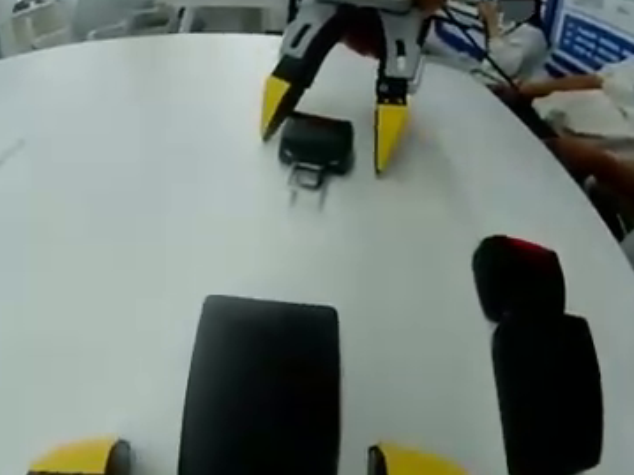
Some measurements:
Prompt: Please report the distance between the lens and pixel (124, 438).
Response: It's 11.2cm away.

Prompt: If you stretched a string from pixel (285, 99) straight to pixel (221, 59), how long would it be?
Response: Close to 26.9cm.

Prompt: Pixel (285, 99) — depth?
Response: The depth is 27.6cm.

Prompt: What is the Euclidean distance between pixel (34, 152) and pixel (525, 221)?
Response: approx 41.6cm

Prompt: Between pixel (117, 191) and pixel (124, 438), how far is it?
Response: I'd say 16.6cm.

Prompt: Depth reading at pixel (228, 422)?
Response: Approximately 10.1cm.

